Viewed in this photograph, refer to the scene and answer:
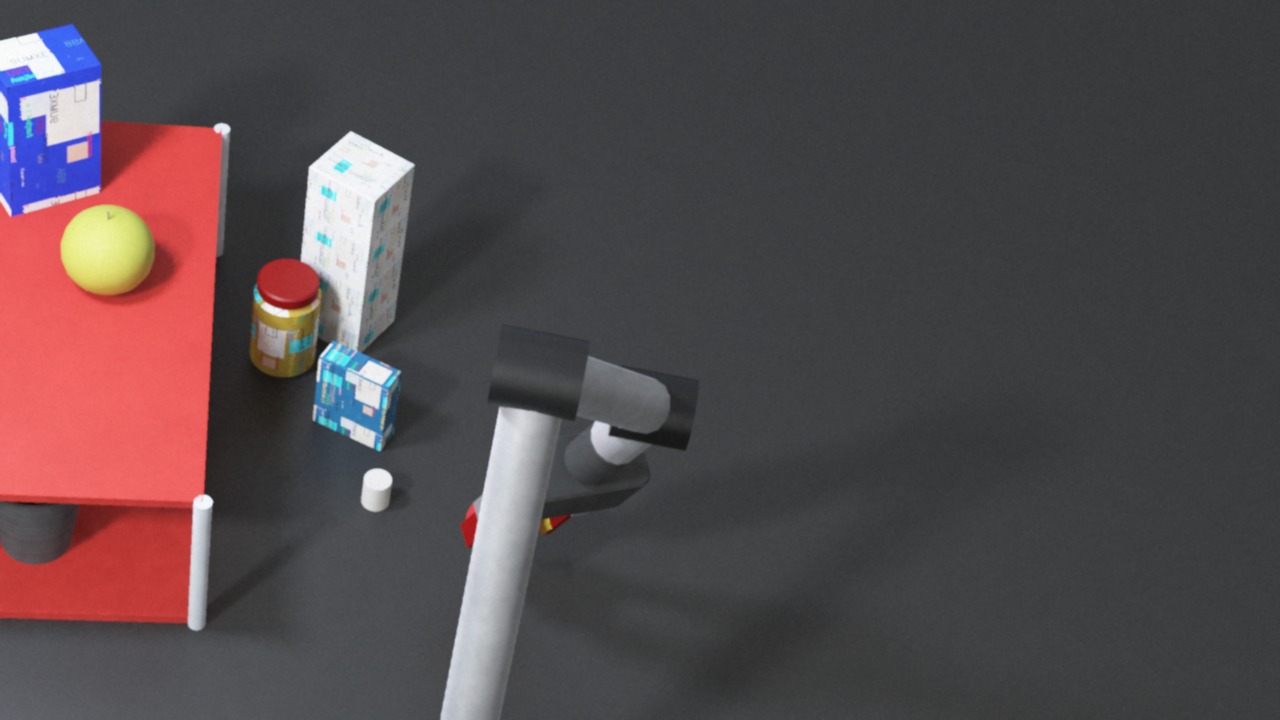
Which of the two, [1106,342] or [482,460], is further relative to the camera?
[1106,342]

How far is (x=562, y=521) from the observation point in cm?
206.5

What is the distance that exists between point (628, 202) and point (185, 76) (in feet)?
1.712

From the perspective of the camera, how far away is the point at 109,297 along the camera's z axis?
6.866ft

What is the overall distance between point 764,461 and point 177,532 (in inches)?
23.39

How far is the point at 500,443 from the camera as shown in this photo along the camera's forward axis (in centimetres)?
163.3

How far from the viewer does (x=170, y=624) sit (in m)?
2.059

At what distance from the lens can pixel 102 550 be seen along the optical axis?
2.093m

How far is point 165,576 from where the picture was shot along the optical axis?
6.839 feet

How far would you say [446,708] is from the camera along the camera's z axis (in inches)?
69.10

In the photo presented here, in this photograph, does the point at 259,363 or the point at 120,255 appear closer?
the point at 120,255

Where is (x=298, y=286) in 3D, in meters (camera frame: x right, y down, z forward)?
(-0.333, -0.072, 2.226)

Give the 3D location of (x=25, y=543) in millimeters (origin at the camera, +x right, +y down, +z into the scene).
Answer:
(-548, 164, 2039)

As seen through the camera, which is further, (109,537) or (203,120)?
(203,120)

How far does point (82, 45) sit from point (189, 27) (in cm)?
56.7

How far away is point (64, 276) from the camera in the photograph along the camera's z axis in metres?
2.102

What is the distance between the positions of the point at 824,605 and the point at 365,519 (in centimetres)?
44.9

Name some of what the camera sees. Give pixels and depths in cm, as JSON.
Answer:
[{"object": "box", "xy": [48, 120], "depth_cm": 208.6}]
